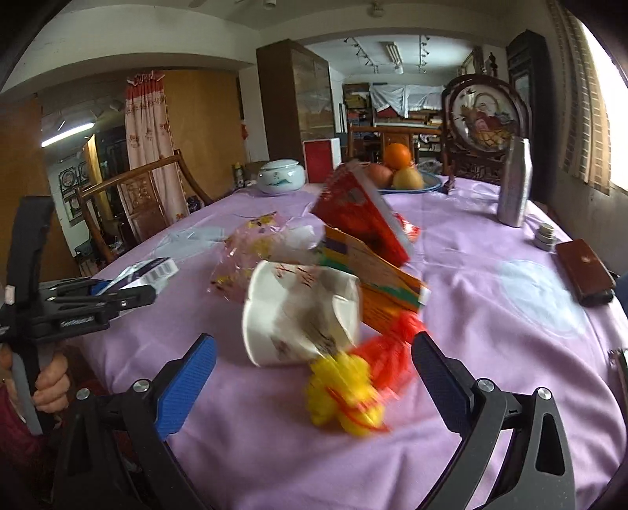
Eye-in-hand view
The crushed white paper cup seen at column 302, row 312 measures 3.5 inches across.
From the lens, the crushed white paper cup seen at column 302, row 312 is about 7.4 inches away.
